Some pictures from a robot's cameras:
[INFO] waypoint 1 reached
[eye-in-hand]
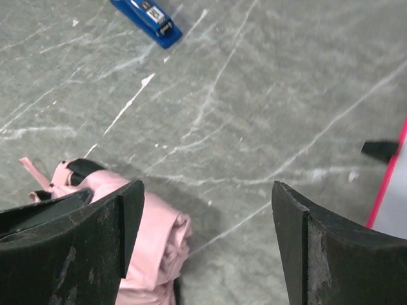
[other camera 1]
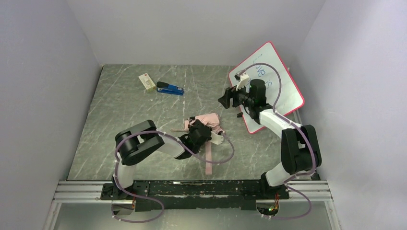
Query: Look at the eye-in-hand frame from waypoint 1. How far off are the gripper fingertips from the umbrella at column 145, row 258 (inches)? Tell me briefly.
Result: I'd put it at 4.6 inches.
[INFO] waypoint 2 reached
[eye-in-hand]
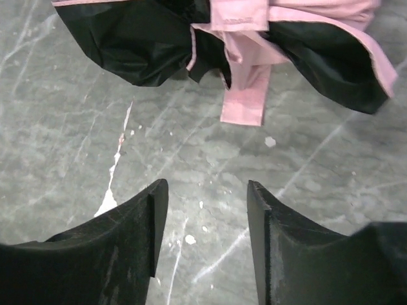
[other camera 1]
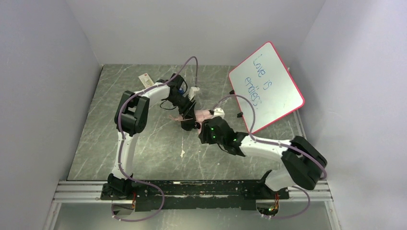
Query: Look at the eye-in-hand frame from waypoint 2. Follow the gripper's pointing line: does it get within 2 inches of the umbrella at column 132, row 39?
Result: no
